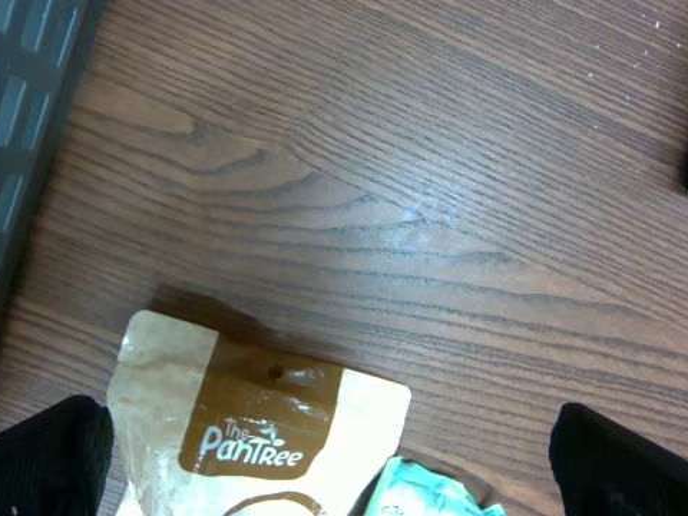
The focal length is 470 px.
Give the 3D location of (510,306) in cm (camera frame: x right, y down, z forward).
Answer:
(9.4, 2.7, 26.7)

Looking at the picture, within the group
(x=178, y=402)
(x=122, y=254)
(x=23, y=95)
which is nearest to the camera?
(x=23, y=95)

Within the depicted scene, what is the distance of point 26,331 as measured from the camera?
0.24 meters

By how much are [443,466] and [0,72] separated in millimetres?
281

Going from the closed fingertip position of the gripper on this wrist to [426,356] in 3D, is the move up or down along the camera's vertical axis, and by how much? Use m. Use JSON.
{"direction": "down", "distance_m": 0.022}

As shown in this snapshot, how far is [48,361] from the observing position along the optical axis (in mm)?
244

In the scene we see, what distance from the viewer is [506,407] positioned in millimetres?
273

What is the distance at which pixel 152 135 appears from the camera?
238 mm

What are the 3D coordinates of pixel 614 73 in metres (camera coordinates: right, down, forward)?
(0.148, -0.101, 0.260)

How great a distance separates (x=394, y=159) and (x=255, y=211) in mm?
80

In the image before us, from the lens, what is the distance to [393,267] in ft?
0.85

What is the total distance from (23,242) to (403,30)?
0.23 meters

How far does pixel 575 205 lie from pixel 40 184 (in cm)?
28.0

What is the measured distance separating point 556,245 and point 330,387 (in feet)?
0.49

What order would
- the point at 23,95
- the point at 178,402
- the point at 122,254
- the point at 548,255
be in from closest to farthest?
the point at 23,95 → the point at 178,402 → the point at 122,254 → the point at 548,255

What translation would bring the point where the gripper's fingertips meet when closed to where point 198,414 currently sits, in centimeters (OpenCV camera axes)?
(-6.5, 4.1, 12.5)

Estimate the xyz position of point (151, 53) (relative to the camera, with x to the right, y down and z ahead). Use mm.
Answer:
(-99, -105, 234)

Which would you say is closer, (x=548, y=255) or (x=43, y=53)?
(x=43, y=53)

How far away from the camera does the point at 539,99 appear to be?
10.12 inches

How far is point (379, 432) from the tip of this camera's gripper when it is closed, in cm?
17.1

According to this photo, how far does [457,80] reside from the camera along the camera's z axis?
0.826 feet

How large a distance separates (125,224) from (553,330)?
0.805 feet

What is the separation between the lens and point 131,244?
243 mm

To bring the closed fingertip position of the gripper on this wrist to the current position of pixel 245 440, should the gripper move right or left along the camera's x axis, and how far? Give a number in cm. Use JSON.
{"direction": "left", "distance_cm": 4.3}

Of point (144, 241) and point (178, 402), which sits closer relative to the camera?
point (178, 402)

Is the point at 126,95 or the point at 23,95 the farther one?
the point at 126,95

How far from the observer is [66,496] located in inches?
3.27
